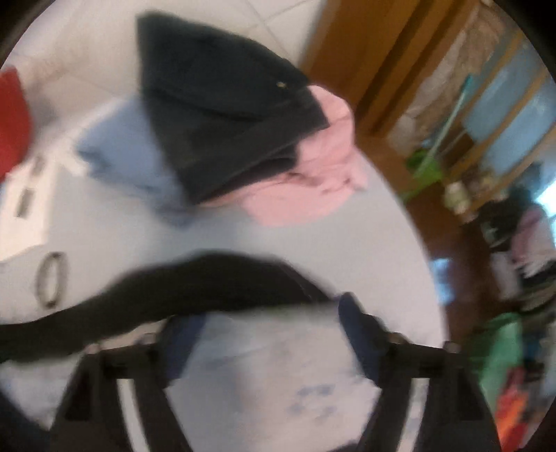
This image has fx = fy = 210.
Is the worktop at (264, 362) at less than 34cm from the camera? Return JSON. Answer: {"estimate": true}
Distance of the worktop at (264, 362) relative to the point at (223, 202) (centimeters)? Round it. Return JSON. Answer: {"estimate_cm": 18}
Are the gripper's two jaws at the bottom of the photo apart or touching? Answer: Apart
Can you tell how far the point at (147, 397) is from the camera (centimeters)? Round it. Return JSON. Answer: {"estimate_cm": 4}
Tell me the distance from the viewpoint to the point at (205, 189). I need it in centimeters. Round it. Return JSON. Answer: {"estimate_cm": 21}
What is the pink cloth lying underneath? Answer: The pink cloth is lying under a dark grey or black cloth.
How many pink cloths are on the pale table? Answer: There is one pink cloth on the table.
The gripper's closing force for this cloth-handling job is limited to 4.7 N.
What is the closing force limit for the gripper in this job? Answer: The closing force limit is 4.7 N.
